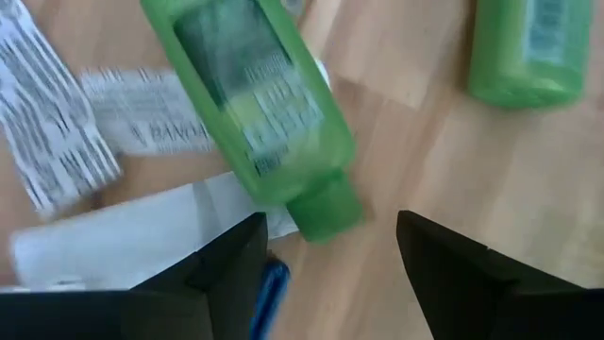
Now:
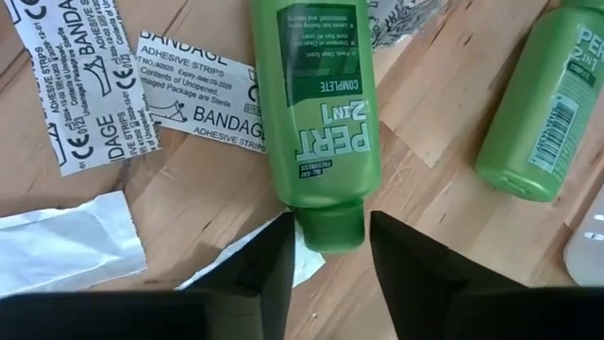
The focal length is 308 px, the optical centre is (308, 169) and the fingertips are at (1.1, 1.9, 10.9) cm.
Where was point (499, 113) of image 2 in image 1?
[478, 21]
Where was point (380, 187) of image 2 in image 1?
[363, 146]
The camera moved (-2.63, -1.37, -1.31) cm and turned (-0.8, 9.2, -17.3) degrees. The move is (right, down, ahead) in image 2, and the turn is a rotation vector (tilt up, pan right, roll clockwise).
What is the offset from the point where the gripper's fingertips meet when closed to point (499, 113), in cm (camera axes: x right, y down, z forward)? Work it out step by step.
Match in image 1: (478, 21)
Lens distortion: small
Without the rotation = (478, 21) rotated by (0.8, -9.2, 17.3) degrees = (453, 74)
Disparity in x = 453 - 499 = -46 px
Pixels from centre = 453 - 308 = 145 px
Depth = (focal length * move right - pixels from centre * move ahead) / disparity = (308 * (-2.63) - 145 * (-1.31)) / (-46) = (-810.04 - (-189.95)) / (-46) = -620.09 / (-46) = 13.5 cm
Right of the camera = (x - centre x) * depth / focal length = (499 - 308) * 13.5 / 308 = 8.4 cm
Down from the camera = (y - centre y) * depth / focal length = (113 - 169) * 13.5 / 308 = -2.5 cm
From the fingertips = (right, down, depth) - fingertips = (8.4, -2.5, 13.5) - (1.1, 1.9, 10.9) = (7.3, -4.4, 2.6) cm
Between the fingers? no
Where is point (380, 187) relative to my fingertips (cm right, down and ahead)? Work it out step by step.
Match in image 1: (363, 146)
Lens distortion: small
Without the rotation = (363, 146) rotated by (0.8, -9.2, 17.3) degrees = (319, 152)
Disparity in x = 319 - 380 = -61 px
Pixels from centre = 319 - 308 = 11 px
Depth = (focal length * move right - pixels from centre * move ahead) / disparity = (308 * (-2.63) - 11 * (-1.31)) / (-61) = (-810.04 - (-14.41)) / (-61) = -795.63 / (-61) = 13.0 cm
Right of the camera = (x - centre x) * depth / focal length = (380 - 308) * 13.0 / 308 = 3.0 cm
Down from the camera = (y - centre y) * depth / focal length = (187 - 169) * 13.0 / 308 = 0.8 cm
From the fingertips = (right, down, depth) - fingertips = (3.0, 0.8, 13.0) - (1.1, 1.9, 10.9) = (1.9, -1.1, 2.1) cm
Between the fingers? no
